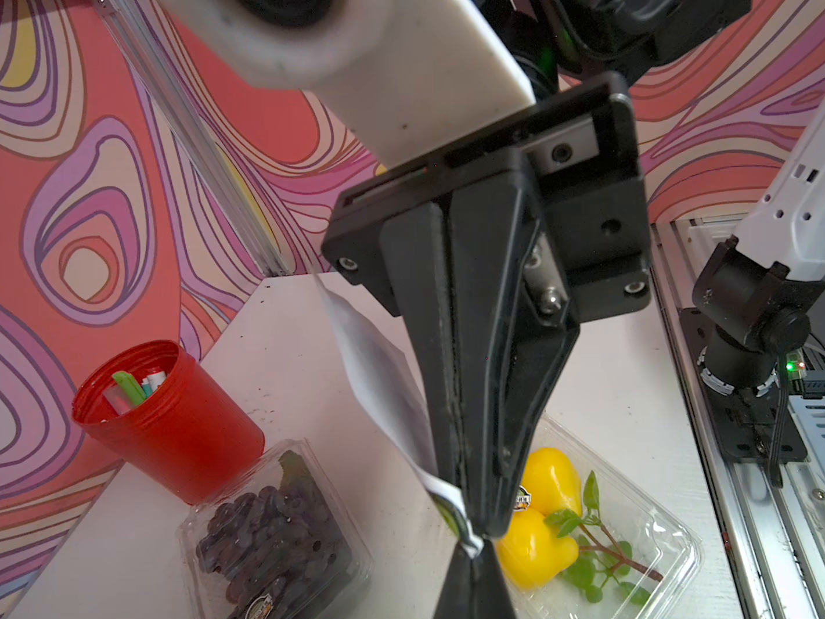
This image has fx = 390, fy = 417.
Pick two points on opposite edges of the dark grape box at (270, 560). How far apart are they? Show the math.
Physical size ≈ 17.4 cm
Opposite edges: (197, 617), (342, 505)
Apparent size = √((342 − 197)² + (617 − 505)²) = 183 px
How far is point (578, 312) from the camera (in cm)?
14.4
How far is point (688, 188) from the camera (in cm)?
61.0
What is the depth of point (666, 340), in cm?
48.7
